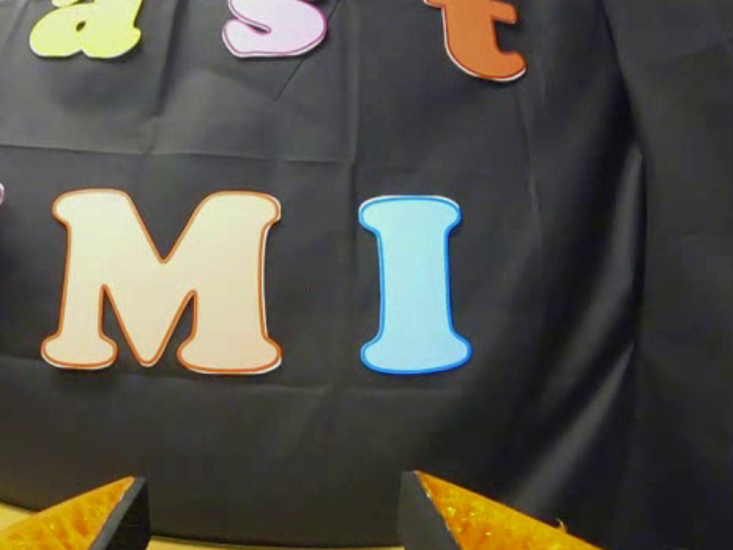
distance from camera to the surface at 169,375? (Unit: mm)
around 676 mm
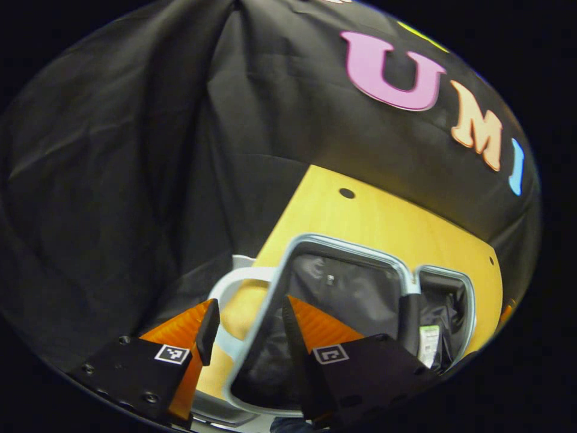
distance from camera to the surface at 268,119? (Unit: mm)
around 562 mm
